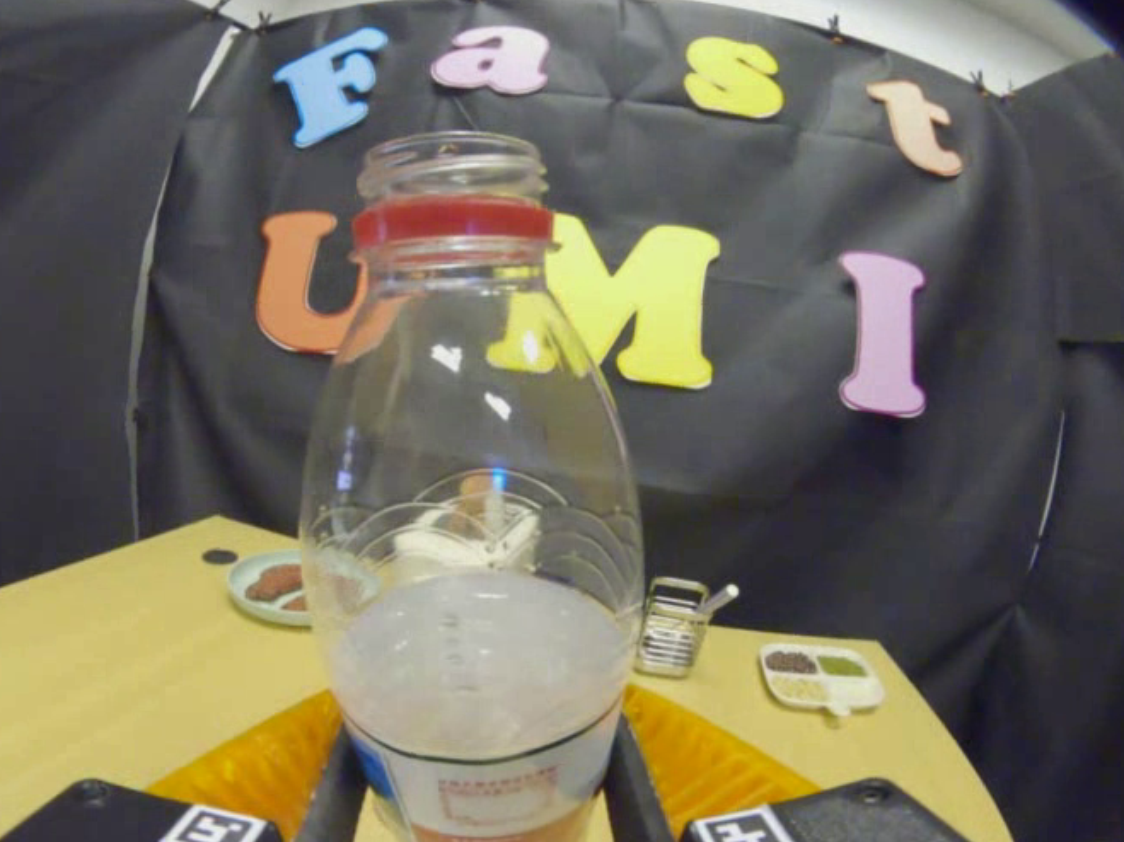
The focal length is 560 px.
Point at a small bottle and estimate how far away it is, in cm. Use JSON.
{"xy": [469, 501], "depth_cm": 8.5}
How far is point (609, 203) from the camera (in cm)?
82.0
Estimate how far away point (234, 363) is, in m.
1.02
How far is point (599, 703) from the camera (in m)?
0.10
